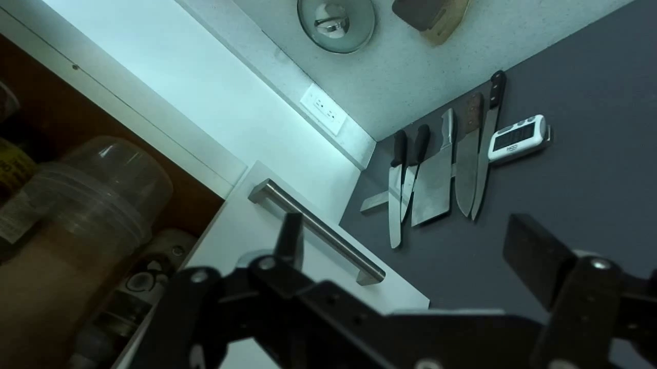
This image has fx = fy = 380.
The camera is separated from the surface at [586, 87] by 55 cm.
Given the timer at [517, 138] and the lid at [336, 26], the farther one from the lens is the lid.
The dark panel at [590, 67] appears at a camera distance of 57 cm.
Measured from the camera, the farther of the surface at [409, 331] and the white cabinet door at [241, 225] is the white cabinet door at [241, 225].
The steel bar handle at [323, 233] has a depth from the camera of 39 cm.
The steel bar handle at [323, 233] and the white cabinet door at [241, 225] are 8 cm apart.
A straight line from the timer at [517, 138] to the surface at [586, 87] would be 12 cm long.
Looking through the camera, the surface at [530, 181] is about 51 cm away.
